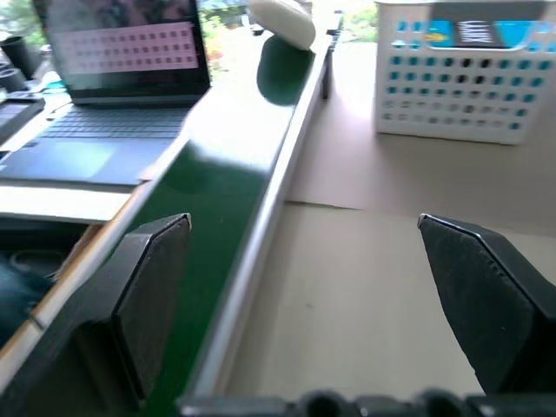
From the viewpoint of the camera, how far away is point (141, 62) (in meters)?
0.601

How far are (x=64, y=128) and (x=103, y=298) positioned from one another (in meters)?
0.693

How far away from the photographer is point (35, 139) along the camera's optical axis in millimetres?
615

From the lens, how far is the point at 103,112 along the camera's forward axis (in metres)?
0.656

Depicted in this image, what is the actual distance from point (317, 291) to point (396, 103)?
0.216 meters

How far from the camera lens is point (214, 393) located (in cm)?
14.5

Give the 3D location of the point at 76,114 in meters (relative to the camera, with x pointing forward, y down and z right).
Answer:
(0.668, -0.188, -0.395)

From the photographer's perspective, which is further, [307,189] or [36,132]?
[36,132]

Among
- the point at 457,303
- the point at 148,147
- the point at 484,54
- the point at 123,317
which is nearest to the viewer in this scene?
the point at 123,317

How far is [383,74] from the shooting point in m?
0.324

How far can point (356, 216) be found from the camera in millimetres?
277

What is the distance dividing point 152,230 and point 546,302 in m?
0.082

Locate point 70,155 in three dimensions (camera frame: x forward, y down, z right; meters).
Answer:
(0.554, -0.089, -0.336)

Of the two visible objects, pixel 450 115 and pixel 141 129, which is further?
pixel 141 129

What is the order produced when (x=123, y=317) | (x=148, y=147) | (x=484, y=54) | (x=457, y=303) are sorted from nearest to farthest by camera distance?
(x=123, y=317) → (x=457, y=303) → (x=484, y=54) → (x=148, y=147)

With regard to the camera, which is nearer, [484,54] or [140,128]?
[484,54]

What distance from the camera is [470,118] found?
325mm

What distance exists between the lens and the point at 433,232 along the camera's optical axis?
9.6 centimetres

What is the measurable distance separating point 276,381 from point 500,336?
5.87 inches

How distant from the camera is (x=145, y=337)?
0.068 m

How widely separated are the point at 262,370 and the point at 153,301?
145mm

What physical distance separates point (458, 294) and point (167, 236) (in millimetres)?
73

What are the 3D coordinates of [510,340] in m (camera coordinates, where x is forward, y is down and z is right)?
(0.066, 0.026, 0.046)
